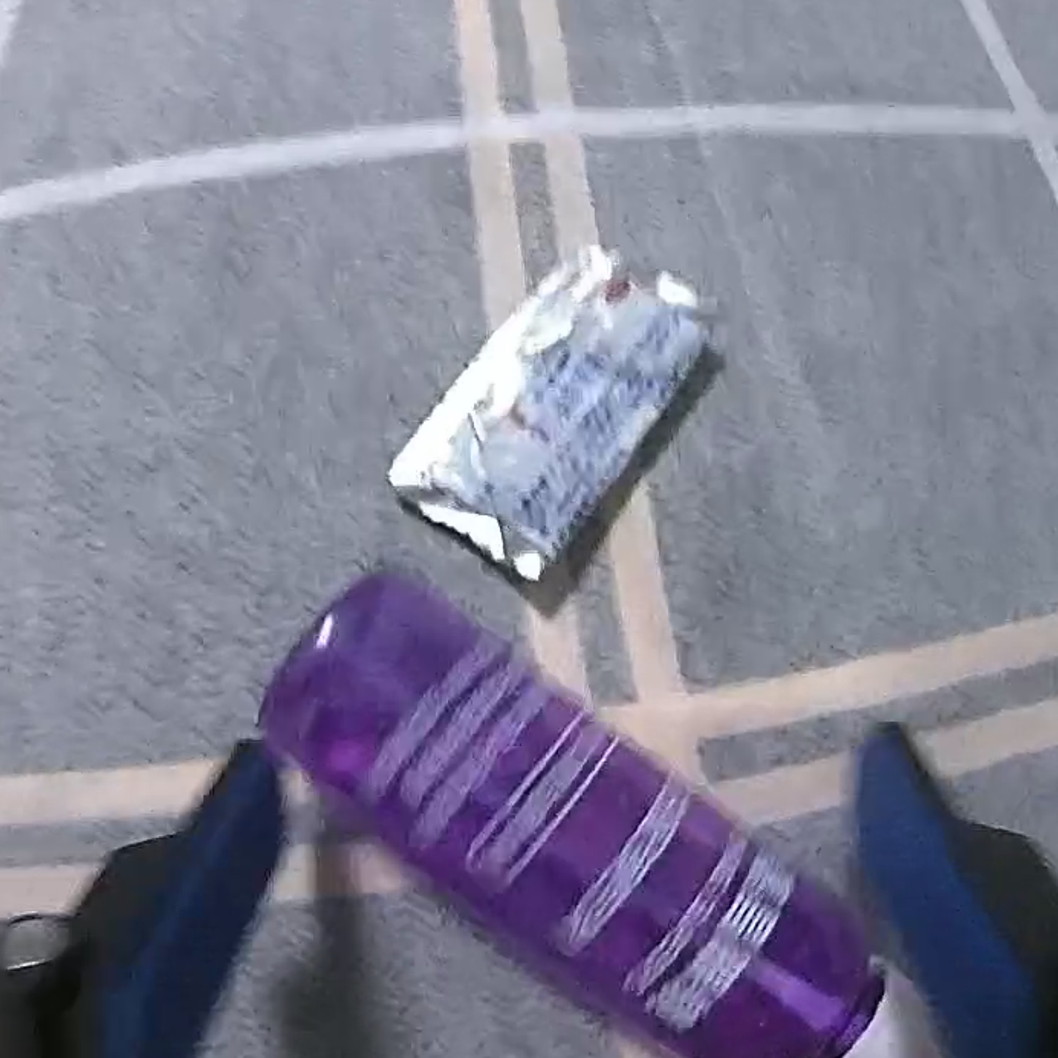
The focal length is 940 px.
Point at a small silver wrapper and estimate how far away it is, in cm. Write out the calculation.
Location: (540, 427)
Edge pixels: (484, 346), (632, 459)
Span in pixels = sqrt((632 - 484)**2 + (459 - 346)**2) = 186 px
True span ~ 3.2 cm
Depth = focal length * true span / span in pixels = 940 * 3.2 / 186 = 16.2 cm
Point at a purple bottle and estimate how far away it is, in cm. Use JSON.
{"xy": [574, 847], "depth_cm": 10.9}
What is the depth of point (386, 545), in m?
0.15
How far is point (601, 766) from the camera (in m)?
0.12
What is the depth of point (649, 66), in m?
0.19
